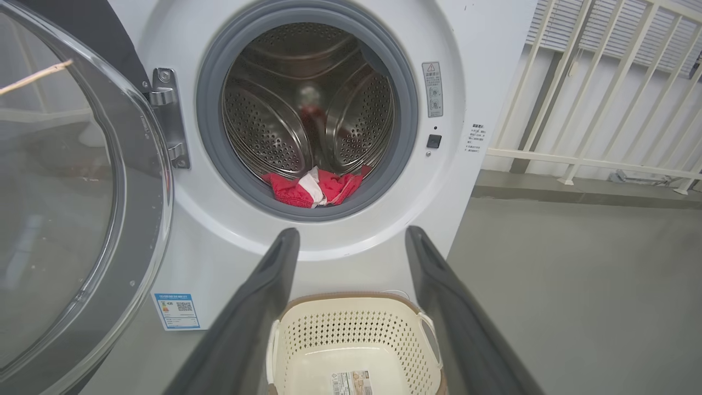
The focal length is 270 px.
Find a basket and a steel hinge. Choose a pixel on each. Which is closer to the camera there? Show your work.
Basket: pixel (354, 346), depth ≈ 61.5 cm
Steel hinge: pixel (164, 100), depth ≈ 34.5 cm
Compare the depths: 34.5 < 61.5
Closer to the camera: steel hinge
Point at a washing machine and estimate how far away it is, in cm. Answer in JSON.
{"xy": [242, 91], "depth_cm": 70.0}
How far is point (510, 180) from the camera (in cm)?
155.0
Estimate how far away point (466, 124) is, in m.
0.430
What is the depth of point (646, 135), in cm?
144.7
